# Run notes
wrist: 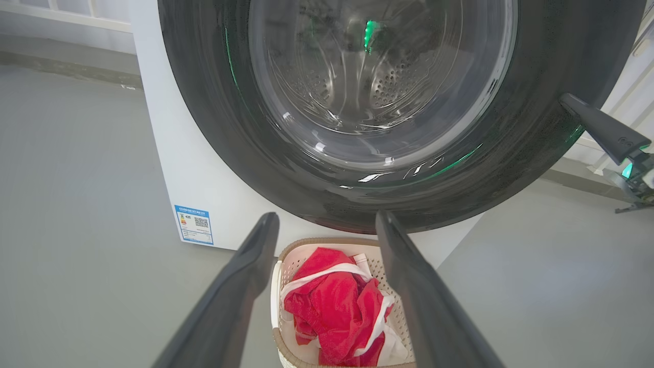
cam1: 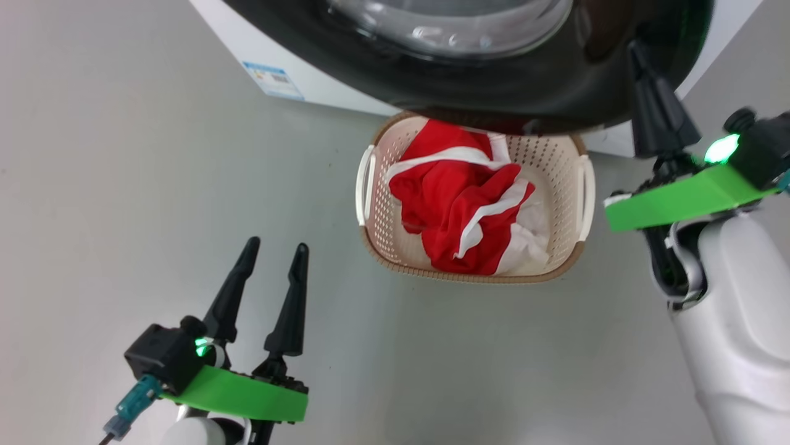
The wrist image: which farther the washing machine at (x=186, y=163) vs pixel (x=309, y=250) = pixel (x=309, y=250)
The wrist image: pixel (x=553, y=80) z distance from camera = 287 millimeters
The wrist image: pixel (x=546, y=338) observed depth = 610 millimeters
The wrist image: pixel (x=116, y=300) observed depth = 423 millimeters
